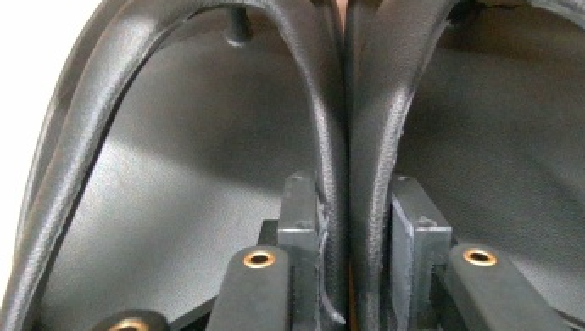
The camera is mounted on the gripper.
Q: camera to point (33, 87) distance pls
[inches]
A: 10.5
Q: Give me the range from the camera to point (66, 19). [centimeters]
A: 28.3
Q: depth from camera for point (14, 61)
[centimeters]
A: 27.8
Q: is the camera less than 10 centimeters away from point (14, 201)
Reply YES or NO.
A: NO
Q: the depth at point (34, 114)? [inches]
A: 10.1
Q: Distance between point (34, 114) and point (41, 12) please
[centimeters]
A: 8.9
